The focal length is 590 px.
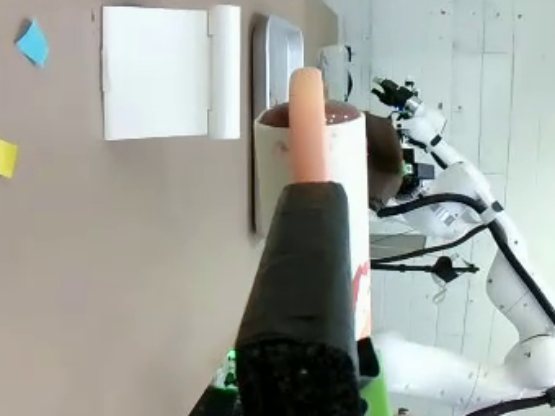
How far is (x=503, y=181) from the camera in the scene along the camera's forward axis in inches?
154.79

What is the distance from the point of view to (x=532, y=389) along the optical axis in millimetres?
1066

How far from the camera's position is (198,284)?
0.68 m

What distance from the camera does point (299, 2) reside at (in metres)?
1.21

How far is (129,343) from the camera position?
498 millimetres

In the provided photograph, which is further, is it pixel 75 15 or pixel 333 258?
pixel 75 15

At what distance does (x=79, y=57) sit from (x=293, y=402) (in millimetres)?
360

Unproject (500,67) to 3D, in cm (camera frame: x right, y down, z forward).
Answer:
(153.4, -95.7, 379.5)

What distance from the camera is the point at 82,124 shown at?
40.5cm

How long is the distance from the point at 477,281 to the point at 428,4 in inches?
77.80

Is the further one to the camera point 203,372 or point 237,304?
point 237,304

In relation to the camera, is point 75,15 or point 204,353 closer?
point 75,15

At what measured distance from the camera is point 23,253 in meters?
0.34

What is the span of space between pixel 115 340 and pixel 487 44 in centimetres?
387.0

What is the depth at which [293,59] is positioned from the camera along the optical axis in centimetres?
110.9

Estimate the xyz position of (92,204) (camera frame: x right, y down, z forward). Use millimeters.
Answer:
(-138, -2, 428)

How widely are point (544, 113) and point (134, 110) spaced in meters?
3.91

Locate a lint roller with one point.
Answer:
(309, 186)
